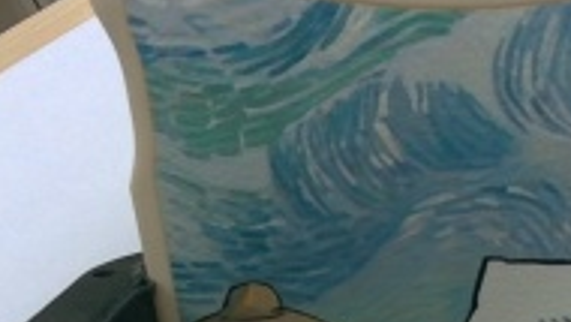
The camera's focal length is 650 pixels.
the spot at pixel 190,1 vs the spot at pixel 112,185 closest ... The spot at pixel 190,1.
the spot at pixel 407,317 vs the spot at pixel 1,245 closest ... The spot at pixel 407,317.
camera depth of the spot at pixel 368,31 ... 6.8 cm.
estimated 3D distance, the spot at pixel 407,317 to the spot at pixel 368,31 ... 3.2 cm.
